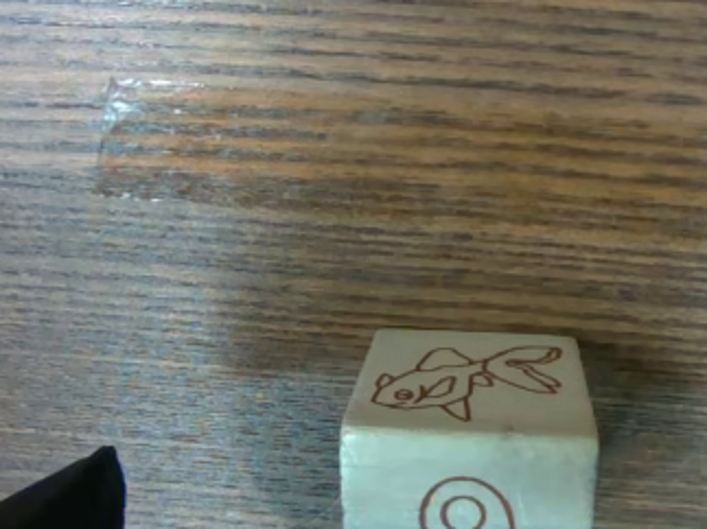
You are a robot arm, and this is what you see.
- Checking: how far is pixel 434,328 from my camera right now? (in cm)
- 11.1 cm.
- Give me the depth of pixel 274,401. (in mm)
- 120 mm.
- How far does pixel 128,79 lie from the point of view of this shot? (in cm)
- 10.7 cm.
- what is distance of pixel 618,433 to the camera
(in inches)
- 4.3 in.
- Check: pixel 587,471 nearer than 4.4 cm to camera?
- No.
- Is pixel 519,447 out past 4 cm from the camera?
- Yes.
